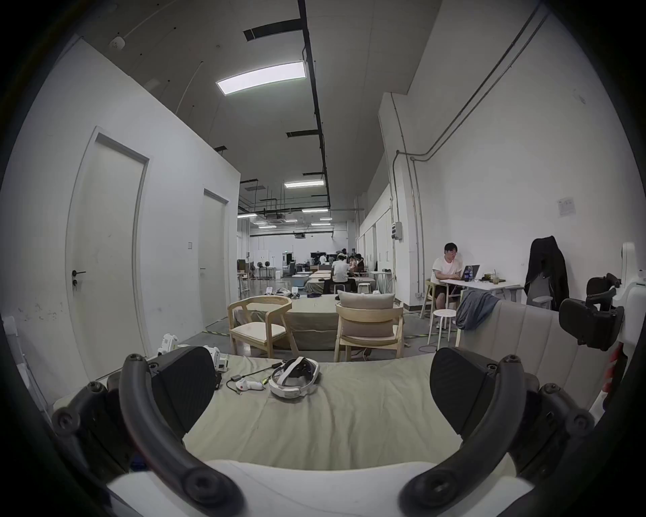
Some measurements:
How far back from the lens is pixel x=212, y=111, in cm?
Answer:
363.4 cm or so.
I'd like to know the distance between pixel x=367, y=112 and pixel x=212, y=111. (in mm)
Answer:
About 4386 mm.
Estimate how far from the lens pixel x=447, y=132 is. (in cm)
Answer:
About 242.7 cm.
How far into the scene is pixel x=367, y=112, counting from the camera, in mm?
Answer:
4403 mm.
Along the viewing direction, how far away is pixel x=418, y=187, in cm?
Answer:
347.6 cm.
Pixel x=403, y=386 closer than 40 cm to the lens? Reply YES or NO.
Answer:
NO
